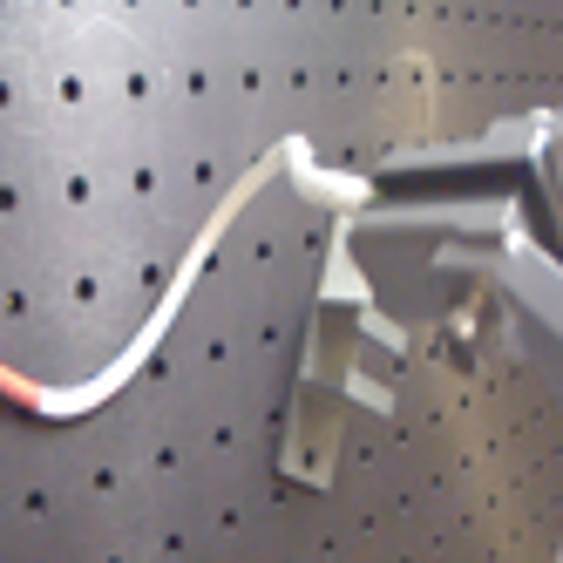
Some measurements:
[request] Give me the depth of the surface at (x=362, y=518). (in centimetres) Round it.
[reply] around 31 cm
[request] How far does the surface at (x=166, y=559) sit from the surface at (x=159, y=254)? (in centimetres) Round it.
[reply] around 8 cm
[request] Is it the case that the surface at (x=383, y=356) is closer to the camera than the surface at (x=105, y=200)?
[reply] no
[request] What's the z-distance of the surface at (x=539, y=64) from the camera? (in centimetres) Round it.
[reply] around 40 cm
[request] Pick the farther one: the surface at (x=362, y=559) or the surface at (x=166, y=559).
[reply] the surface at (x=362, y=559)
